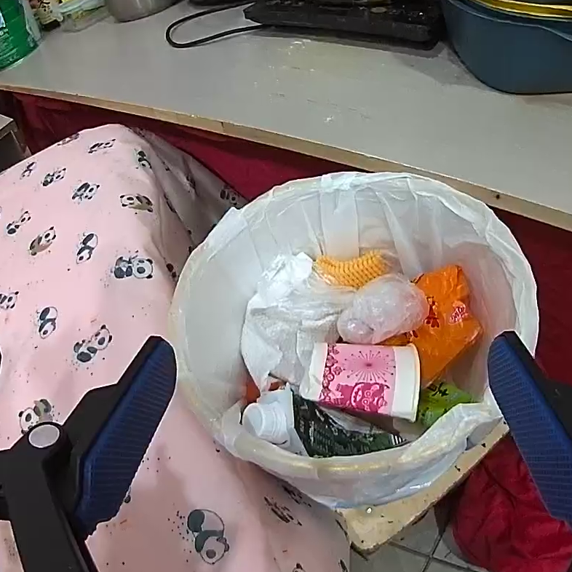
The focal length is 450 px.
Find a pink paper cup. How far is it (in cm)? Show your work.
Position in the image: (366, 378)
Endpoints: (308, 369), (420, 384)
Span in pixels = √((420 - 308)² + (384 - 369)²) = 113 px
Actual span ≈ 8.6 cm
Distance = focal length × actual span / span in pixels = 450 × 8.6 / 113 = 34.2 cm
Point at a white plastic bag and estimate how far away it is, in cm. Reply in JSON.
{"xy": [505, 259], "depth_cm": 30.4}
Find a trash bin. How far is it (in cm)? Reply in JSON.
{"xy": [214, 287], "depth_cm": 34.7}
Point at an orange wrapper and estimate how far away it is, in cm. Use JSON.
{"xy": [447, 317], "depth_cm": 34.5}
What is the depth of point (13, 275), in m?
0.37
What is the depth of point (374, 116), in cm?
42.7
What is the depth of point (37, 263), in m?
0.37
